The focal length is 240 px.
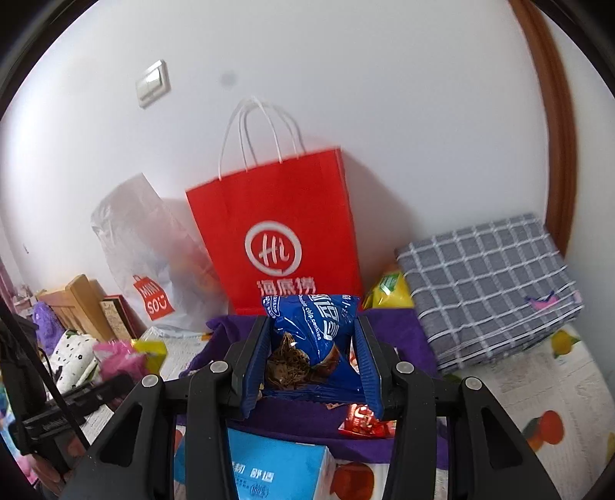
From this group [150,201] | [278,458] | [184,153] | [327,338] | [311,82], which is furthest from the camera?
[184,153]

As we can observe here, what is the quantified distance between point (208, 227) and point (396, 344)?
324 mm

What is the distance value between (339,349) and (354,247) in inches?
9.21

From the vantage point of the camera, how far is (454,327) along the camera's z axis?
0.266 meters

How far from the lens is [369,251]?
0.431 meters

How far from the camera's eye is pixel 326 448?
16.4 centimetres

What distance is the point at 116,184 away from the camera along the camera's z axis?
0.425m

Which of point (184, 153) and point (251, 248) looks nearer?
point (251, 248)

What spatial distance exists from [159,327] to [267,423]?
32.5 cm

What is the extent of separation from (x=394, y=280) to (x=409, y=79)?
339 millimetres

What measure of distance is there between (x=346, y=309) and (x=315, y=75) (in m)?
0.365

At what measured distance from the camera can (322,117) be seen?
32.9 centimetres

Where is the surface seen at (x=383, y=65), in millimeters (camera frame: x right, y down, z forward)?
(113, -312, 268)

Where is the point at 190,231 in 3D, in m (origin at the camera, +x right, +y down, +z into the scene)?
(-0.250, -0.062, 0.440)

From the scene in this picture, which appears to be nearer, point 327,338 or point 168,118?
point 327,338

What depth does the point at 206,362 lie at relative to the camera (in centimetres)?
32.4

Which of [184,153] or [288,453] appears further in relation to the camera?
[184,153]

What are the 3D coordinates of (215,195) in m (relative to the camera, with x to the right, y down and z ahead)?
(-0.136, -0.093, 0.305)

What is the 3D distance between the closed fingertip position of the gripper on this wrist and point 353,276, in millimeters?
219

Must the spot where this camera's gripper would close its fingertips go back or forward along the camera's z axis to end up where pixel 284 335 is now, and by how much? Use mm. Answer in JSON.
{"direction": "back", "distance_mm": 21}

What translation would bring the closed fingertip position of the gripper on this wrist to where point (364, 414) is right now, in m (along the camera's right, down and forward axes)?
(0.051, 0.116, 0.069)

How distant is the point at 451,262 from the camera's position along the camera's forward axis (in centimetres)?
34.4

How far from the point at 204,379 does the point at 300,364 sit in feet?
0.151

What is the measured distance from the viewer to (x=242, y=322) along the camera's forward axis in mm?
401

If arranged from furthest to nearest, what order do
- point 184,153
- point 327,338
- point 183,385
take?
point 184,153 > point 327,338 > point 183,385

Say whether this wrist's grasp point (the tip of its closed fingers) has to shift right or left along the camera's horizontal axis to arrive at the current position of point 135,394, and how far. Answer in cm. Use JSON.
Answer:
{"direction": "left", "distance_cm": 6.1}

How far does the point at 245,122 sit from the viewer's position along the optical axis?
1.121ft
